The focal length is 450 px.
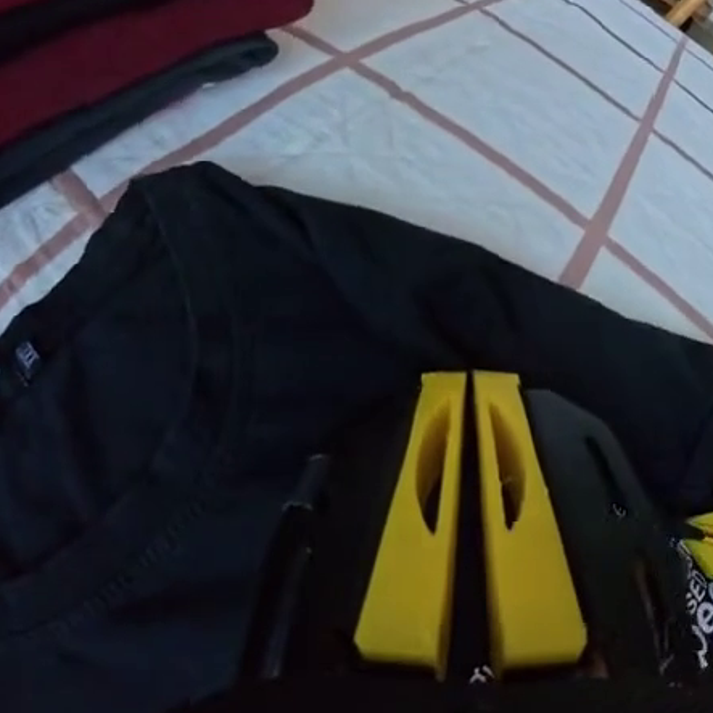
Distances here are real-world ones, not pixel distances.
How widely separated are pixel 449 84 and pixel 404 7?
0.116 metres

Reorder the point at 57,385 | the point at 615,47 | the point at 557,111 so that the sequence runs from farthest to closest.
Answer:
the point at 615,47, the point at 557,111, the point at 57,385

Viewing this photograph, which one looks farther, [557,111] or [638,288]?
[557,111]

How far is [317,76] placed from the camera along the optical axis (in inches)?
9.58

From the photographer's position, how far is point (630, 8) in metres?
0.449

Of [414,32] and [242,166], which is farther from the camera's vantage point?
[414,32]

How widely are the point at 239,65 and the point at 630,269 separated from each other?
9.38 inches

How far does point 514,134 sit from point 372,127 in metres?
0.090

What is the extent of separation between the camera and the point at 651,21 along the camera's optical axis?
0.449 metres

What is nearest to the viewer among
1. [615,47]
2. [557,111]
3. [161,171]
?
[161,171]

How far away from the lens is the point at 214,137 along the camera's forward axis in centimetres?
21.1

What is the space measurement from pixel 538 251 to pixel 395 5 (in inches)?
10.11

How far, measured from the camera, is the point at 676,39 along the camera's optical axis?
449 mm

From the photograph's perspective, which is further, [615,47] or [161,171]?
[615,47]

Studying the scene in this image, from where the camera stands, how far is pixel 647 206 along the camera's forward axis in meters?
0.245

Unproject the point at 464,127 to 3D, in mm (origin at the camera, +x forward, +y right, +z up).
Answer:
(242, 58, 135)

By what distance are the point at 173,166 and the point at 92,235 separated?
4.7cm

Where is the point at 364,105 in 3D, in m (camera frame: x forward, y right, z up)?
(0.237, -0.001, 0.142)

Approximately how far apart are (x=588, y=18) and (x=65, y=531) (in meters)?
0.611

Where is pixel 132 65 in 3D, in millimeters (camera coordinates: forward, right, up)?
(167, -104, 126)

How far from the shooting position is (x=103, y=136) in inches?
7.46

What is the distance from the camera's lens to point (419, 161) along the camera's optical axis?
0.222 meters

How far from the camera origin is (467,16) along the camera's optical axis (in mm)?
314
